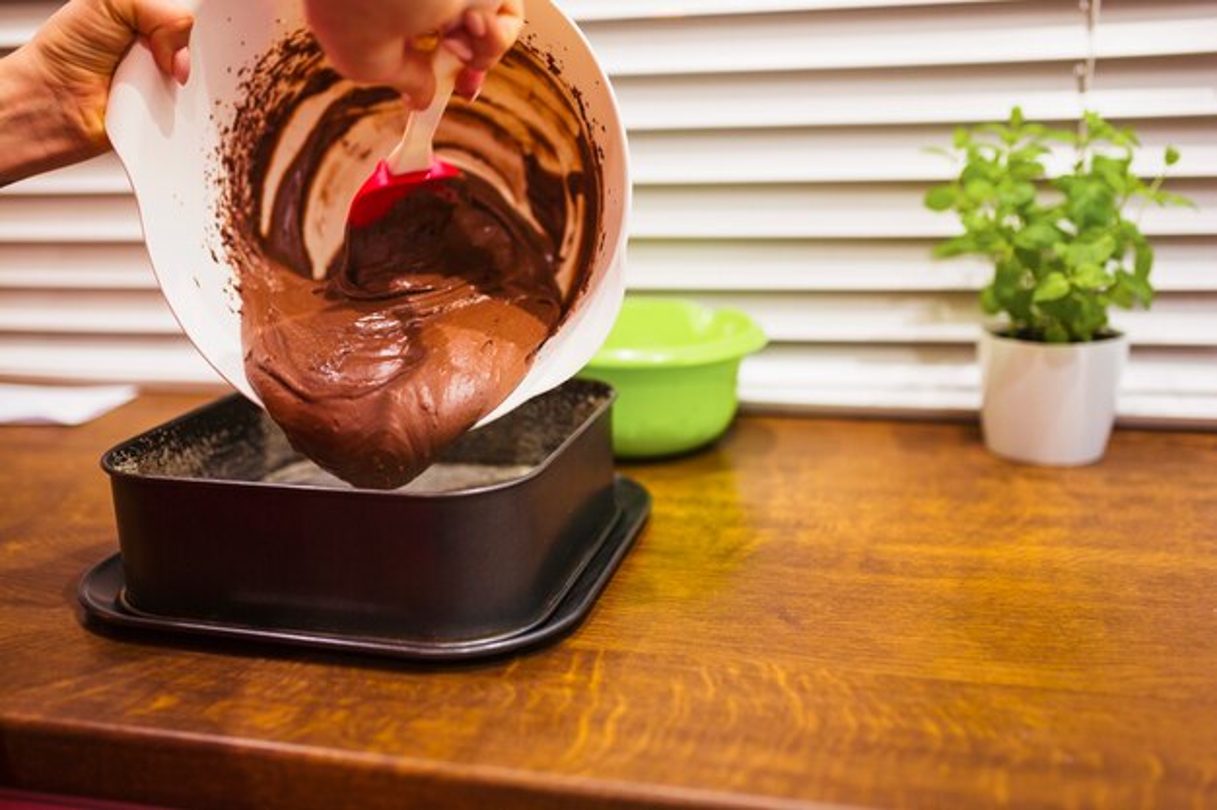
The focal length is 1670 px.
Q1. How far is the black baking tray at (368, 544) from the potted plant at (1050, 278)? Use a full sentence.
A1. The distance from the black baking tray at (368, 544) to the potted plant at (1050, 278) is 50.2 centimetres.

Q2. Before I go further, how long is the potted plant at (1050, 278)? Use a full sentence.
A2. Taking its longest dimension, the potted plant at (1050, 278) measures about 23.4 centimetres.

Q3. What is the longest measurement of the black baking tray at (368, 544)? Use a full sentence.
A3. The span of the black baking tray at (368, 544) along its longest direction is 32.0 centimetres.

Q4. i need the depth for the red spatula at (409, 154)
Use a full sentence.
A4. Along the camera's viewing axis, the red spatula at (409, 154) is 102.5 centimetres out.

Q5. how far between the green plastic bowl at (673, 373) and the red spatula at (409, 154)
Use a full sentence.
A5. As the crow flies, the green plastic bowl at (673, 373) to the red spatula at (409, 154) is 27.3 centimetres.

